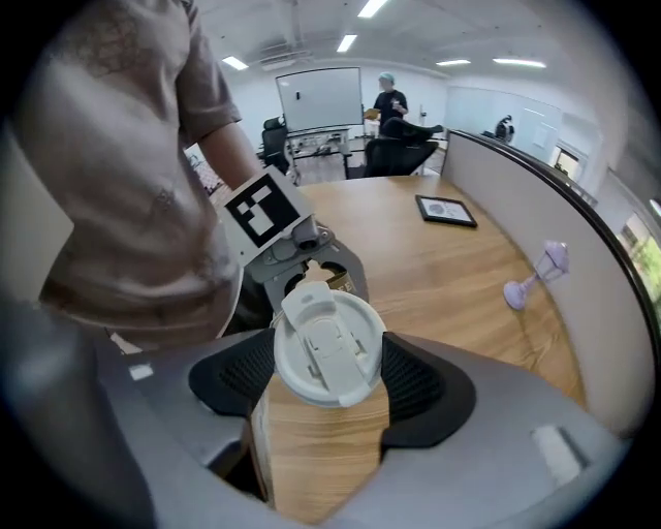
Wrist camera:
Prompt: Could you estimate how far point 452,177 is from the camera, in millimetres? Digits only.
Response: 605

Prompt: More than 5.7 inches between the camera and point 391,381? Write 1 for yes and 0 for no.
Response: 0

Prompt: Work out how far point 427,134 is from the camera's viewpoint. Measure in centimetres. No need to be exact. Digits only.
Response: 63

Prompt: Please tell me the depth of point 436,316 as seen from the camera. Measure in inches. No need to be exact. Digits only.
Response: 11

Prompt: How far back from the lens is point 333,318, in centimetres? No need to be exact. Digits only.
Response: 9

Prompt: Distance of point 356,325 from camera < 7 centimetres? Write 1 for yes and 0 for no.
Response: 0

